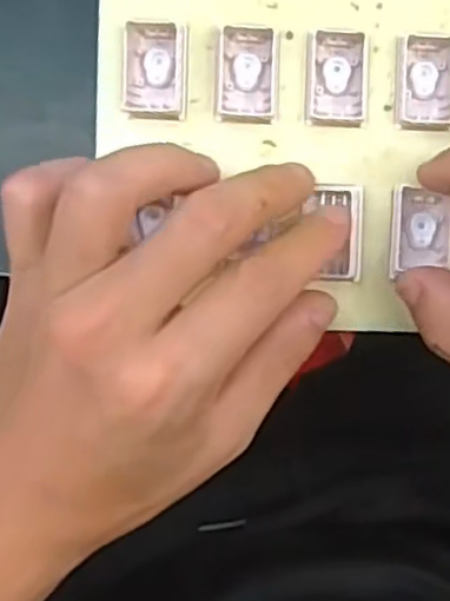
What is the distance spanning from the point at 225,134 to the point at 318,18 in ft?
0.173

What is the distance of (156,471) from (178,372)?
0.038 metres

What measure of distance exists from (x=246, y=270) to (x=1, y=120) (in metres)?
0.132

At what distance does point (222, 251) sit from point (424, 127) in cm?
9.8

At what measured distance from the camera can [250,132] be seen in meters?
0.281

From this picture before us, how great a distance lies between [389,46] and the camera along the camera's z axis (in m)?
0.275

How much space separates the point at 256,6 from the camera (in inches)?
10.93

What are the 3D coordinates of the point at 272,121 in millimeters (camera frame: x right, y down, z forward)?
(17, -63, 281)

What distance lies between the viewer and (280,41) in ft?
0.909

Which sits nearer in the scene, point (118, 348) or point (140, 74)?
point (118, 348)

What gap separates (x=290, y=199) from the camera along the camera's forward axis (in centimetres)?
25.0

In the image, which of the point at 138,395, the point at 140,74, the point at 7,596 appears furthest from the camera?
the point at 140,74

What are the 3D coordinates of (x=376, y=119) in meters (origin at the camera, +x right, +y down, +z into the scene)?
(0.054, -0.065, 0.278)

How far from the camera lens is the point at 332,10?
27.6 cm

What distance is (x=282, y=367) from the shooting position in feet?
0.844

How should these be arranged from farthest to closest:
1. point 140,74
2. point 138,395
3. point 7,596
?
point 140,74, point 7,596, point 138,395

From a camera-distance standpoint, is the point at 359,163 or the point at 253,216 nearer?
the point at 253,216

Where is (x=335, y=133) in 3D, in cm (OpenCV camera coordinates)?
(3.9, -5.9, 27.9)

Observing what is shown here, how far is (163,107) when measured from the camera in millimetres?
284

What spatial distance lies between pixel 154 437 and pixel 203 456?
1.13 inches

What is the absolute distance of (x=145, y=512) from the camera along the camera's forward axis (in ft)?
0.833
